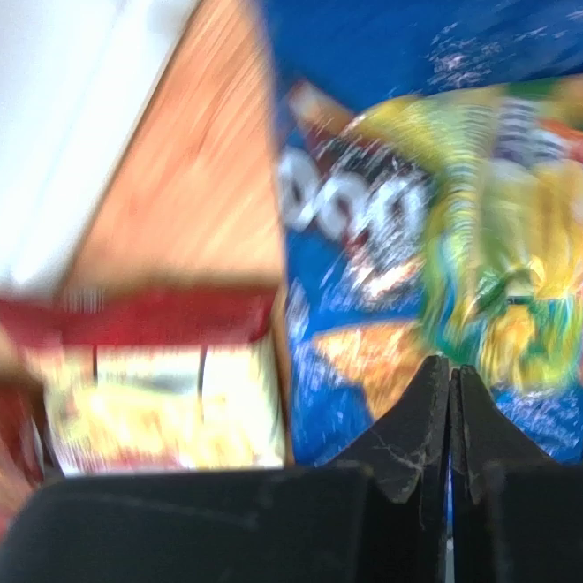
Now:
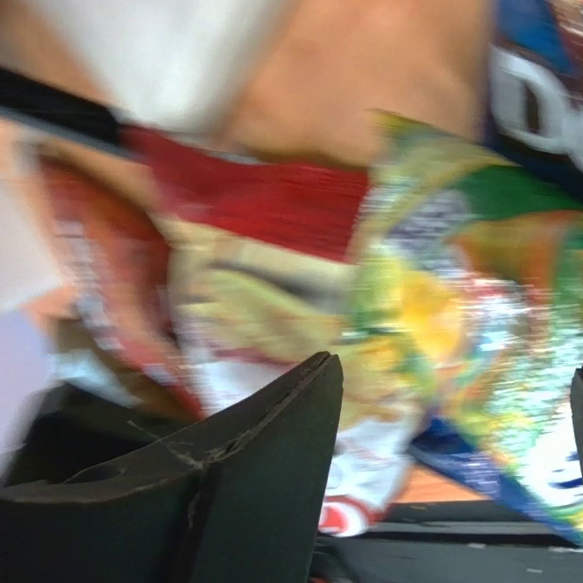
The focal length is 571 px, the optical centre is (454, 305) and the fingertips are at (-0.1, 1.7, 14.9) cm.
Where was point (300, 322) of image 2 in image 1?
[170, 412]
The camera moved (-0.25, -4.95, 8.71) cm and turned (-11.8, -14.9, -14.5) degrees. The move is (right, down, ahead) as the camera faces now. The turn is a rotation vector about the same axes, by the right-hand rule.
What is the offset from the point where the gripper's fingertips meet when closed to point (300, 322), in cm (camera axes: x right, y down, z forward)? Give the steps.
In image 1: (170, 412)
Lens distortion: small
With the camera's turn undone = (170, 412) rotated by (11.8, 14.9, 14.5) degrees = (336, 240)
Shift in y = 240 - 322 = -82 px
Pixels from centre = 240 - 305 = -65 px
Depth = (focal length * move down - pixels from centre * move ahead) / shift = (571 * (-4.95) - (-65) * 8.71) / (-82) = (-2826.45 - (-566.15)) / (-82) = -2260.3 / (-82) = 27.6 cm
Right of the camera = (x - centre x) * depth / focal length = (300 - 454) * 27.6 / 571 = -7.4 cm
Down from the camera = (y - centre y) * depth / focal length = (322 - 305) * 27.6 / 571 = 0.8 cm
Offset = (right, down, depth) - fingertips = (-7.4, 0.8, 27.6) - (-0.1, 1.7, 14.9) = (-7.3, -0.9, 12.7) cm
Would closing now pinch that exact spot? no
